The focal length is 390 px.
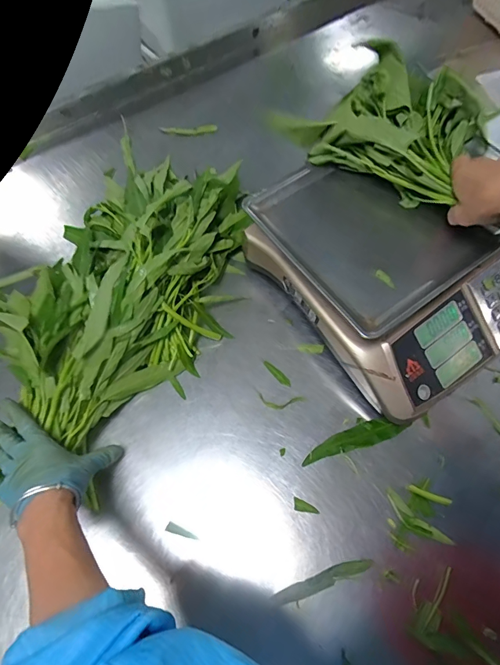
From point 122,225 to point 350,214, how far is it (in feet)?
1.121

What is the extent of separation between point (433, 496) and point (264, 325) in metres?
0.310

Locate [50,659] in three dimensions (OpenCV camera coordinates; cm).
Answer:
(-12.0, 19.7, 22.2)

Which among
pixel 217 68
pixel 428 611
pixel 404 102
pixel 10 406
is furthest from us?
pixel 217 68

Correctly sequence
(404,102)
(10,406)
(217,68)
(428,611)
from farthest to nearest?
(217,68) → (404,102) → (10,406) → (428,611)

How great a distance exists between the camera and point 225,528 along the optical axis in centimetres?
46.4

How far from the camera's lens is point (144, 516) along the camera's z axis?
0.475 m

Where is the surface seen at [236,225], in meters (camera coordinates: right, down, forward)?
(-0.020, -0.157, 0.607)

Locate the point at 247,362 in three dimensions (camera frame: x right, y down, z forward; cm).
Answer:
(-0.3, 4.5, 55.1)

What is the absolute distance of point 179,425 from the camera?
1.690ft

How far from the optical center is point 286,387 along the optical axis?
531 mm

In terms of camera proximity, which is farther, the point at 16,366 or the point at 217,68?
the point at 217,68

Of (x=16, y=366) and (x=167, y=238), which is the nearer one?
(x=16, y=366)

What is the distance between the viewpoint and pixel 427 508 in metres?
0.460

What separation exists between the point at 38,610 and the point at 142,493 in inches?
8.03

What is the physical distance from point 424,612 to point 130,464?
379 millimetres

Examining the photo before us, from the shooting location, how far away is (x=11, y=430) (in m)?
0.461

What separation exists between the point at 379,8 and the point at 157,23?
929 millimetres

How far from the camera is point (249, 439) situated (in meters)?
0.503

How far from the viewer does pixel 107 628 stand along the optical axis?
0.738 feet

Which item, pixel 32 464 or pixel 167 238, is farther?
pixel 167 238

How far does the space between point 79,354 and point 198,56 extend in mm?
628

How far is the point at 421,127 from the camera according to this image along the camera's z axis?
0.516 metres
